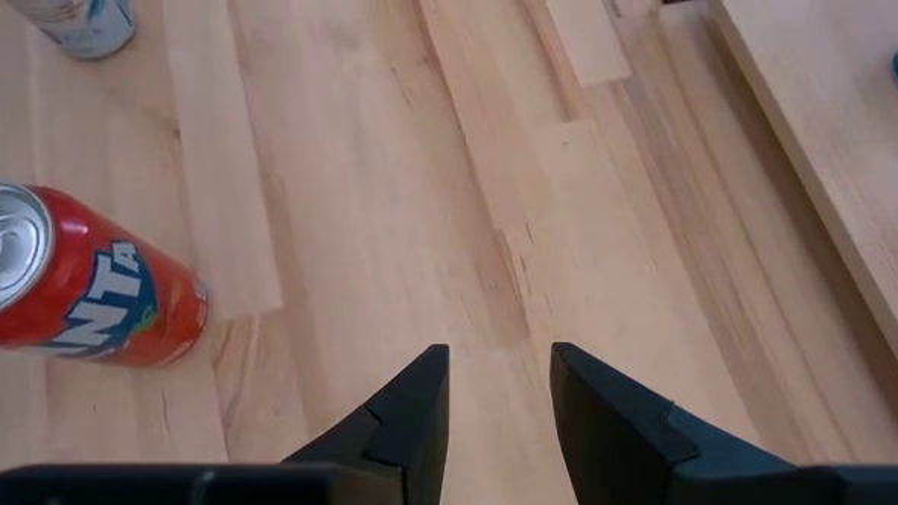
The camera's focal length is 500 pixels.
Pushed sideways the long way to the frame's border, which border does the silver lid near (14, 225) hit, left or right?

right

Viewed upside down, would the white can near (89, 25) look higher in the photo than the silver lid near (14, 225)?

no

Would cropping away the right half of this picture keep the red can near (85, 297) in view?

yes

